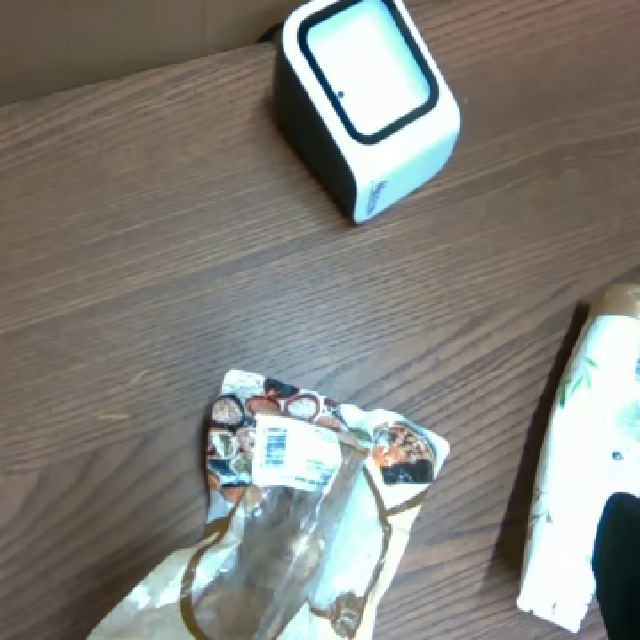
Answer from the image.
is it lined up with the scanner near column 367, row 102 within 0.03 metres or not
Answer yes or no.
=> No.
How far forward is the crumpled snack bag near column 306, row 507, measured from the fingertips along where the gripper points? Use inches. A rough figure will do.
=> 7 inches.
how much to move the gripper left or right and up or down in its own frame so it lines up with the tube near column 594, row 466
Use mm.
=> Move 179 millimetres right and 146 millimetres down.
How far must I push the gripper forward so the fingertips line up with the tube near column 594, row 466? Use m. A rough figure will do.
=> 0.19 metres.
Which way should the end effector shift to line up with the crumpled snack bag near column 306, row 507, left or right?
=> Right.
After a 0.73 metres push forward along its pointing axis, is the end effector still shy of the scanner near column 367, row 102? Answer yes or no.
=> No.
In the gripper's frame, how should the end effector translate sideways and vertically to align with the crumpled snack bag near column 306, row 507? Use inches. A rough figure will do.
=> 1 inch right, 6 inches down.
